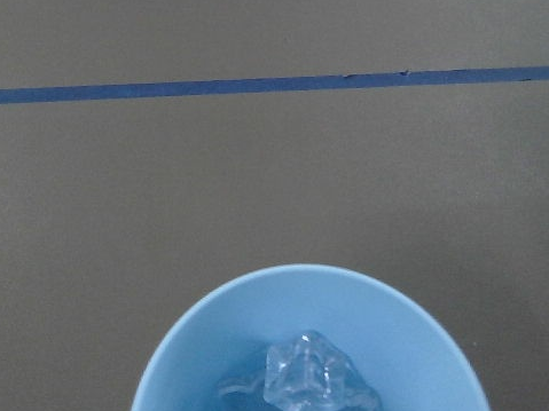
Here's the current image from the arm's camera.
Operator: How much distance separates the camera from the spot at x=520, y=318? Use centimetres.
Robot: 21.8 centimetres
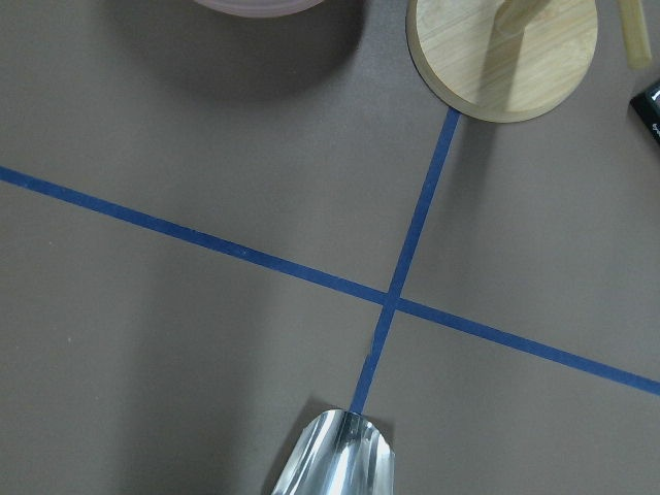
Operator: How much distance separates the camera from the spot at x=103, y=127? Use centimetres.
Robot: 35.7 centimetres
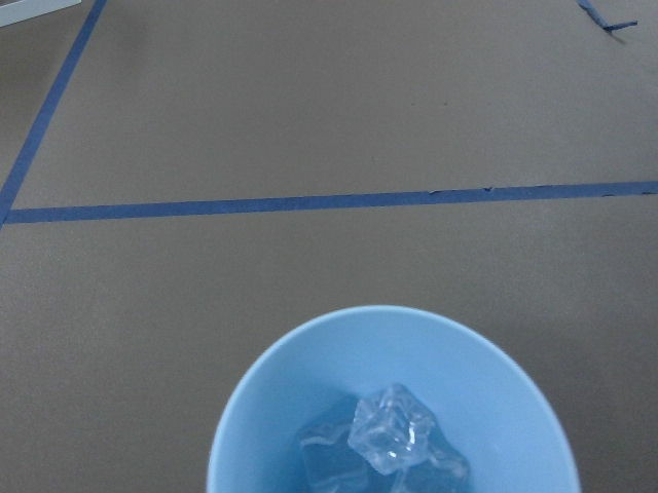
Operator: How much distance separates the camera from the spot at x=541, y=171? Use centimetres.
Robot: 27.5 centimetres
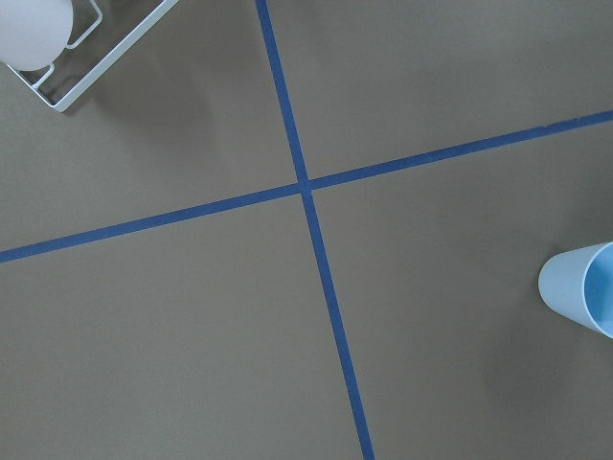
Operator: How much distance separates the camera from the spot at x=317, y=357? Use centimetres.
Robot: 41.0 centimetres
